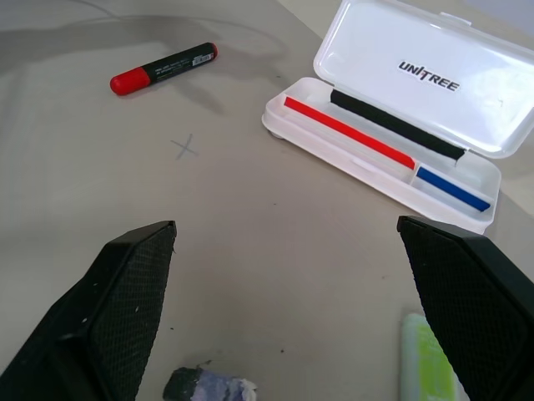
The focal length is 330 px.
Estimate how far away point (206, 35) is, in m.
0.38
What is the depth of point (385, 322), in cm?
18.2
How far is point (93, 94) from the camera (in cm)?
28.9
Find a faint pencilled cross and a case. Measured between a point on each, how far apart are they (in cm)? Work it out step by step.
Faint pencilled cross: at (184, 146), depth ≈ 26.0 cm
Case: at (455, 81), depth ≈ 27.3 cm
Difference in the image plane ≈ 23.0 cm
Depth difference = 27.3 − 26.0 = 1.3 cm
Straight-line distance = √(difference in the image plane² + depth difference²) = √(23.0² + 1.3²) = 23.0 cm
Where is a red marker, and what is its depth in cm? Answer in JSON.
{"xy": [138, 78], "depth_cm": 29.0}
